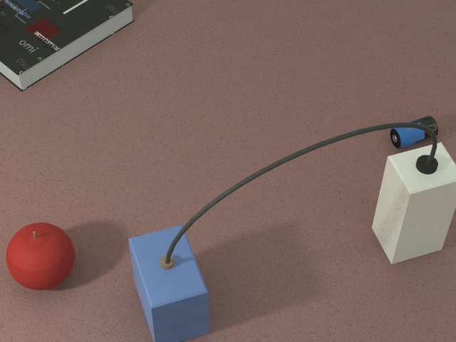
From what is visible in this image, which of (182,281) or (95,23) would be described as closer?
(182,281)

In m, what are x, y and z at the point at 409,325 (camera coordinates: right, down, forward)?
(0.182, 0.156, 0.891)

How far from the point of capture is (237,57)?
3.737 ft

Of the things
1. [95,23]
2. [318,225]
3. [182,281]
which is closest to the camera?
[182,281]

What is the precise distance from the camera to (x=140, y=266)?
84.0cm

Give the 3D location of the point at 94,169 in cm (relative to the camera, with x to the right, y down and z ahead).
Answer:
(-15.4, -0.2, 101.9)

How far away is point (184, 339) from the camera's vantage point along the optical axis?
0.876 meters

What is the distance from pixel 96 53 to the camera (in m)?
1.142

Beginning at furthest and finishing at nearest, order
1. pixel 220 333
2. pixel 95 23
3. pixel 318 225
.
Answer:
pixel 95 23, pixel 318 225, pixel 220 333

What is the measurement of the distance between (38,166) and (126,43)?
225 millimetres

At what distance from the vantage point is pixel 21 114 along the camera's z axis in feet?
3.521

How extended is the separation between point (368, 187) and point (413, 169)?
0.148m

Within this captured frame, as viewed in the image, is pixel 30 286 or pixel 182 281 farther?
pixel 30 286

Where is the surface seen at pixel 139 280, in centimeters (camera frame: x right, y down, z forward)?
(-8.6, 10.6, 86.1)

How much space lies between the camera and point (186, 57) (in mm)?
1139

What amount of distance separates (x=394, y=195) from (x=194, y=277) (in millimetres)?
217

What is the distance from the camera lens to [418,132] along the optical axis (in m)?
1.028

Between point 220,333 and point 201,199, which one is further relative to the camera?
point 201,199

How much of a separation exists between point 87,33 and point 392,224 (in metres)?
0.473

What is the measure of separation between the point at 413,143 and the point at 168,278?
1.198ft

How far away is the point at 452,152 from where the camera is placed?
103.8 centimetres

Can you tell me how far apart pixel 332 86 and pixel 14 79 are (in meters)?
0.394

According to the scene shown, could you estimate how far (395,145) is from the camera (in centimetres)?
104.1
